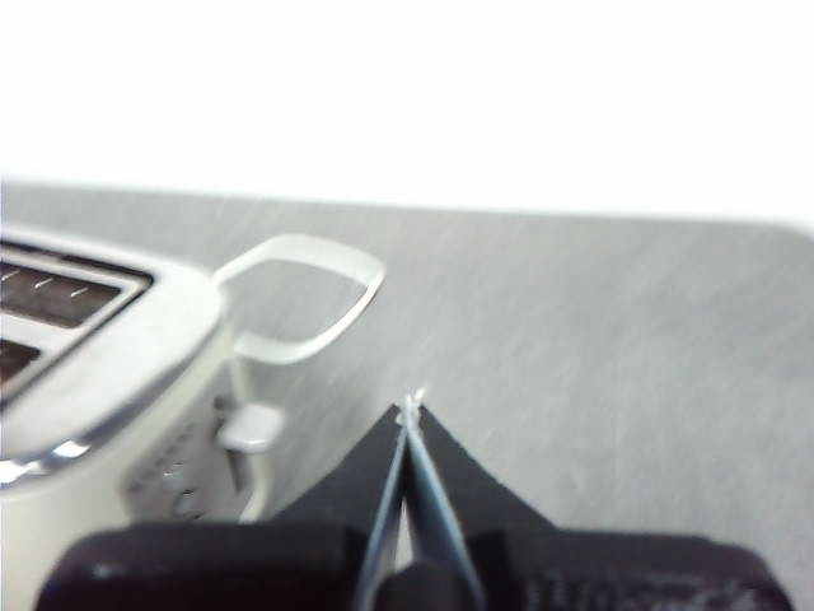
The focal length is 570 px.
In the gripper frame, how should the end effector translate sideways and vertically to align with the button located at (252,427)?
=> You'd move 8.5 centimetres to the left and 9.5 centimetres down.
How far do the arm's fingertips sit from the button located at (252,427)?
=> About 18.8 centimetres straight-line.
